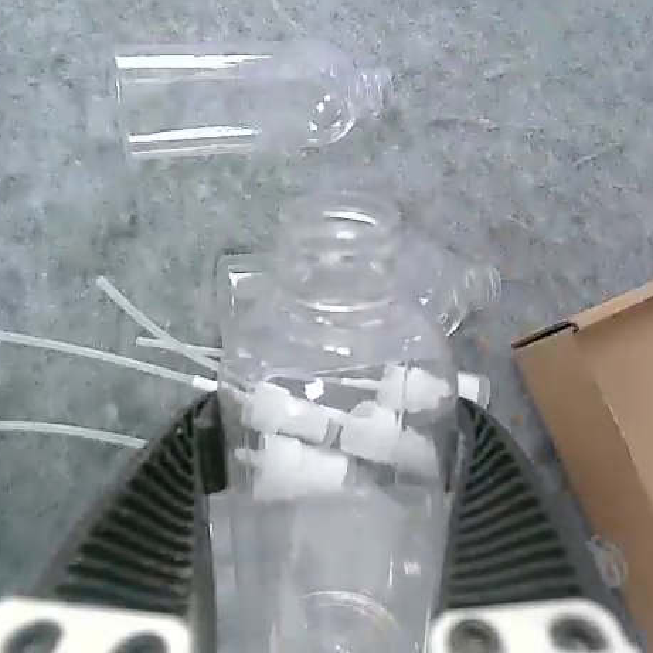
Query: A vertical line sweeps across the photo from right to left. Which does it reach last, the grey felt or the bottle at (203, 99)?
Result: the bottle
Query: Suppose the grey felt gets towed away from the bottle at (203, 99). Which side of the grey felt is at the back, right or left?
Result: left
